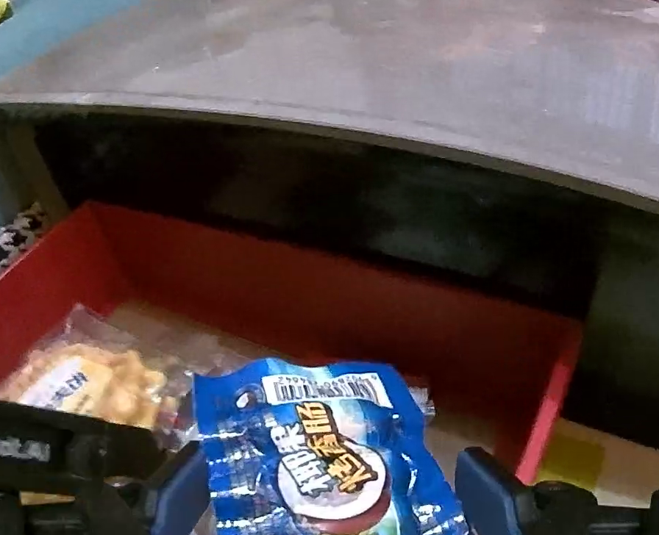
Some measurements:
what depth is the blue foil snack packet @ (327,479) at
(Unit: centimetres)

It's 13.0 centimeters away.

From the camera's point of view, which is nearer: the red box @ (327,288) or the grey table @ (474,61)?

That's the grey table.

Depth reading at the spot at pixel (26,204)? (Unit: centimetres)

It's about 33.7 centimeters away.

What's the depth of the waffle packet @ (84,383) in this frame? (Unit: centimetres)

Roughly 19.4 centimeters from the viewpoint.

Pick the farther one: the spot at pixel (190,274) or the spot at pixel (643,324).

Looks like the spot at pixel (190,274).

Is the distance from the camera to the spot at pixel (201,12) smaller than the distance from the camera to the spot at pixel (588,362)? (Y/N)

N.

